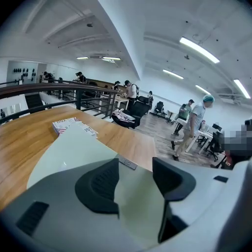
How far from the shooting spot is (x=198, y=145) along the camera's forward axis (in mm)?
2312

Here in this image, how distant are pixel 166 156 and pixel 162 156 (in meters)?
0.14

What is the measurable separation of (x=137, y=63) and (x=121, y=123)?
2.93 meters

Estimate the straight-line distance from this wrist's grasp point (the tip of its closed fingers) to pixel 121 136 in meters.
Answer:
0.42

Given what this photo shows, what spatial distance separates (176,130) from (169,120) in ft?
6.84

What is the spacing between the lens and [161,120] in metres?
4.57

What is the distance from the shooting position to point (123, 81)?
5036mm

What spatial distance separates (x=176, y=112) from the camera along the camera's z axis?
191.97 inches

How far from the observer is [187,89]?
13.164 feet

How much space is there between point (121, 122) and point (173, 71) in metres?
5.07

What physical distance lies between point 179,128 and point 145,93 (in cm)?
347.8

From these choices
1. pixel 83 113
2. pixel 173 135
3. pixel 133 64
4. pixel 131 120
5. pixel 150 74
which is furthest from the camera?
pixel 150 74

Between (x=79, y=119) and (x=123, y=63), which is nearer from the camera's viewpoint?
(x=79, y=119)

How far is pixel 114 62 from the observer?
4.00 metres

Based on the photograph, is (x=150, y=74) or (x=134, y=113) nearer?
(x=134, y=113)

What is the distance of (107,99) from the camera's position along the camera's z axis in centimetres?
192.6

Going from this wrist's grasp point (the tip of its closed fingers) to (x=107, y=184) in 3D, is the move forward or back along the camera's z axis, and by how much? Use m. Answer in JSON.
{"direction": "back", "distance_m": 0.049}

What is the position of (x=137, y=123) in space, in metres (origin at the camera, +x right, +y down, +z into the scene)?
(0.248, -0.062, 1.651)

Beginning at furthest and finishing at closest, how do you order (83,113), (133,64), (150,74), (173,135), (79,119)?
(150,74), (173,135), (133,64), (83,113), (79,119)

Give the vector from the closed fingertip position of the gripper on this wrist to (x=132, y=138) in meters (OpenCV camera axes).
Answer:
(0.021, 0.045, 0.418)

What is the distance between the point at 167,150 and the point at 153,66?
17.017ft

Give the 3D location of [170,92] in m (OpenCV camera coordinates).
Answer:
(3.237, -2.442, 4.493)

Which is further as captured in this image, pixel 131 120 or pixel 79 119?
pixel 131 120

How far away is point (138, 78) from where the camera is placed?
423.1 centimetres

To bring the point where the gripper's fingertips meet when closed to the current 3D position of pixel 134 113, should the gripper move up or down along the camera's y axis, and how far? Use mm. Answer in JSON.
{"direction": "up", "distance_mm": 378}

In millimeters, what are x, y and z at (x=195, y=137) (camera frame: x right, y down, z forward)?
(1963, 357, 1581)

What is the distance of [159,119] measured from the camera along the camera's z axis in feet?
15.16
